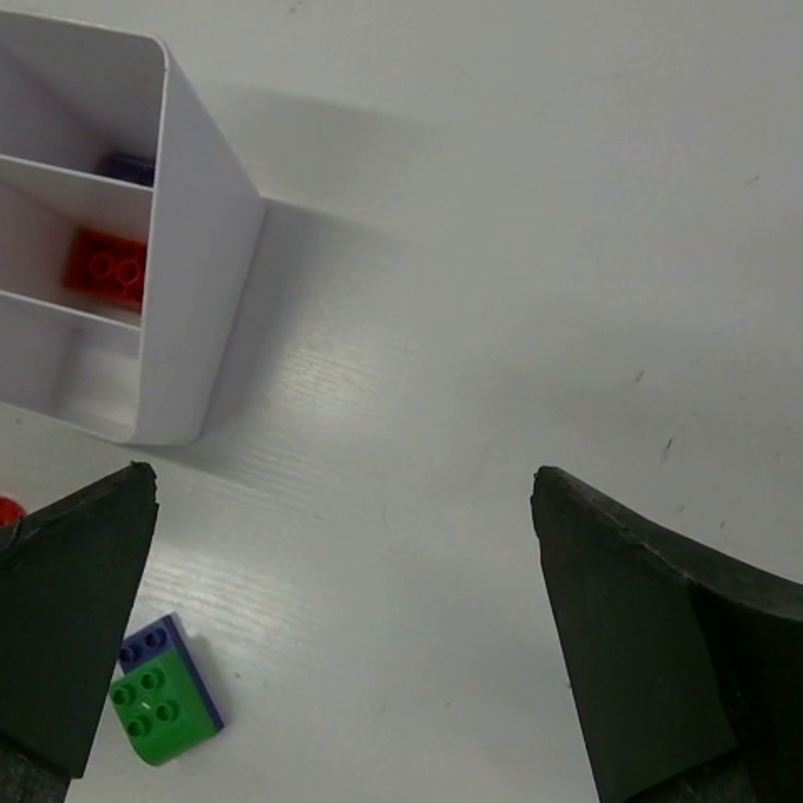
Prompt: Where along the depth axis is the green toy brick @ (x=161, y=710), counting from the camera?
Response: 308 millimeters

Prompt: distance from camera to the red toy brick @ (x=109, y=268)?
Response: 346 millimeters

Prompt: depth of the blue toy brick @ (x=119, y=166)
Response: 347 millimeters

